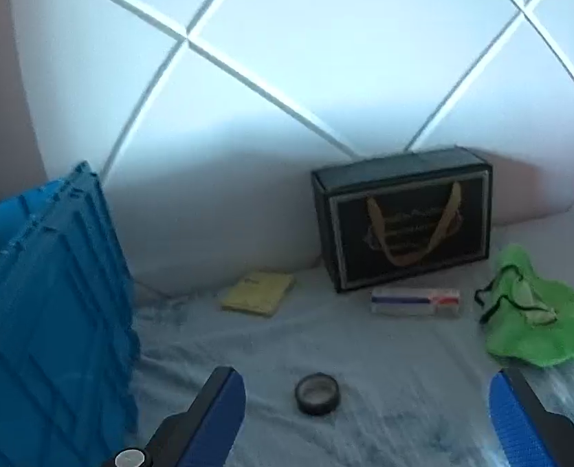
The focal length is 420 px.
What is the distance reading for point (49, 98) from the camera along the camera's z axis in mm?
611

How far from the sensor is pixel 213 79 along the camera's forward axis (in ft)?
2.103

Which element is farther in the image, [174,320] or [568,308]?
[174,320]

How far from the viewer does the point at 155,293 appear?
0.783 m

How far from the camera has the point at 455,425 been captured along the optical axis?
41.3 cm

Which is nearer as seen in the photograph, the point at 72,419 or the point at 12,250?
the point at 72,419

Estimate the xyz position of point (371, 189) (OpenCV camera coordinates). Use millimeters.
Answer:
(122, -65, 610)

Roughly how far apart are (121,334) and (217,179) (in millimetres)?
332

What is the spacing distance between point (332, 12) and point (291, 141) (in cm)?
22.5

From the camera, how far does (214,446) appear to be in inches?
3.66

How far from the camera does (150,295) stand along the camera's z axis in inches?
30.90

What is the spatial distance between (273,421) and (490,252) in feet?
1.605

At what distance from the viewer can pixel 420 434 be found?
415 mm

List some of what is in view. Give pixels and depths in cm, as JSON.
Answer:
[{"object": "small white box", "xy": [416, 301], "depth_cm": 59.8}, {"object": "black gift box", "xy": [403, 225], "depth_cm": 63.4}, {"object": "black tape roll", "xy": [317, 394], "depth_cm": 48.5}, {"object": "blue crate", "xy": [6, 327], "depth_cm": 23.8}]

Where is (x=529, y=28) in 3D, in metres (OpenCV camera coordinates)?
(0.436, -0.402, 0.639)

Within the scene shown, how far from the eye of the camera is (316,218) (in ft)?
2.492

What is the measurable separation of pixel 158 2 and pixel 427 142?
0.524 meters
